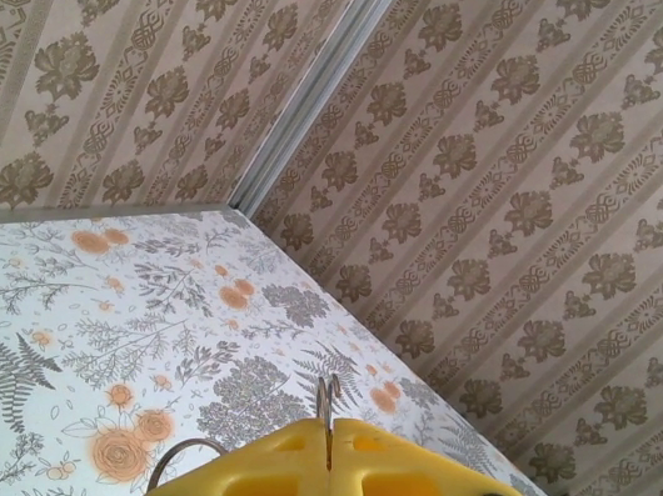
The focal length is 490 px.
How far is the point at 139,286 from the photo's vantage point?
53.1 centimetres

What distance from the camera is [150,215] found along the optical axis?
0.67 m

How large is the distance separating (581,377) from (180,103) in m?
0.69

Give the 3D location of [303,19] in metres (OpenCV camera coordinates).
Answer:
(-0.041, -0.331, 0.713)

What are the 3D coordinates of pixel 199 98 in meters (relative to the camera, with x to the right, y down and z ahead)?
(-0.178, -0.202, 0.657)

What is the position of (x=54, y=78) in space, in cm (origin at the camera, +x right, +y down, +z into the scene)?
(-27.1, -16.6, 47.2)

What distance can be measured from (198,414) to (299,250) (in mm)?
487

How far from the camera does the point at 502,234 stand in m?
0.75

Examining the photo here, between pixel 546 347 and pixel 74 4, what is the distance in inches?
28.95

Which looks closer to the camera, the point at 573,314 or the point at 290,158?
the point at 573,314

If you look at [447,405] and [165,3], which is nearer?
[165,3]

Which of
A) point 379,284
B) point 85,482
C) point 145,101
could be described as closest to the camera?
point 85,482

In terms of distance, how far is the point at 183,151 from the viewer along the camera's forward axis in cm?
70.6

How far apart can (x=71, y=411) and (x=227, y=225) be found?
1.481 ft

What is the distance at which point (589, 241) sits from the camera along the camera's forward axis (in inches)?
27.74

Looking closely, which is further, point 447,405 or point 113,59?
point 447,405

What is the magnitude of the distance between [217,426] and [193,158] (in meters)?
0.43

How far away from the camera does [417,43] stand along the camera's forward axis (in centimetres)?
77.4

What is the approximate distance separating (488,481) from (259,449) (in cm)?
3.5

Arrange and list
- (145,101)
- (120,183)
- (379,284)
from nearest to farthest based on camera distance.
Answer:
(145,101) < (120,183) < (379,284)

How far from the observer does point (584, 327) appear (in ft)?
2.35

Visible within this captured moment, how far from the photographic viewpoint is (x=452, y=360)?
0.80 metres

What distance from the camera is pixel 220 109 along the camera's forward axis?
0.71 metres
